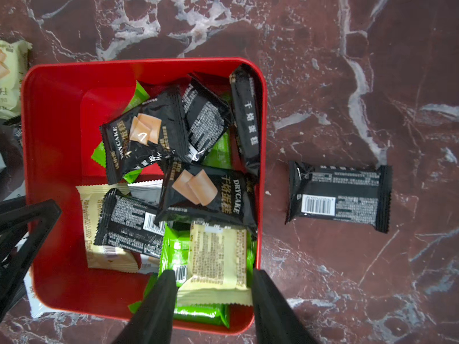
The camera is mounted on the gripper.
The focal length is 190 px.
forward distance from the fingertips along the gripper's pointing direction to the cream packet located at (218, 259) (inches):
1.5
the black packet located at (338, 193) lateral displacement from the jaws (inches; positive means right):
4.2
forward gap from the fingertips along the gripper's pointing direction to the black packet located at (338, 193) (inches):
3.1
